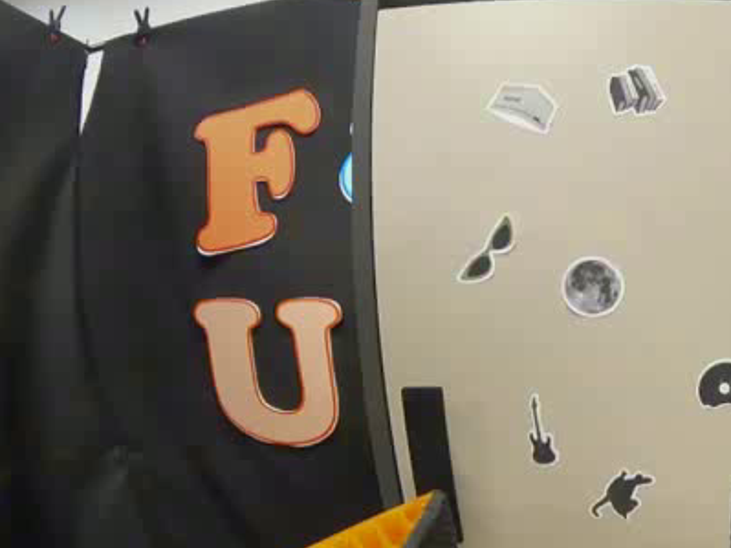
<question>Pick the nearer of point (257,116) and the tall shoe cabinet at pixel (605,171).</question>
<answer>The tall shoe cabinet at pixel (605,171).</answer>
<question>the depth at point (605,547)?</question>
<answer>38.4 cm.</answer>
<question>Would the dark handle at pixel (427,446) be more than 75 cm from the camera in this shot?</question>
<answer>No.</answer>
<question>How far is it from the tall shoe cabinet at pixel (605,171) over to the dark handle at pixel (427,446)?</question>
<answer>25.8 cm.</answer>
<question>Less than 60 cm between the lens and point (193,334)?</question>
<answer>No.</answer>
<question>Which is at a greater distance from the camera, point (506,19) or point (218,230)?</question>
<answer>Point (218,230).</answer>
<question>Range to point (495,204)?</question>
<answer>41.5 cm.</answer>
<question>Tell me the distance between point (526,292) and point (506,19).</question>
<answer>24.3 cm.</answer>
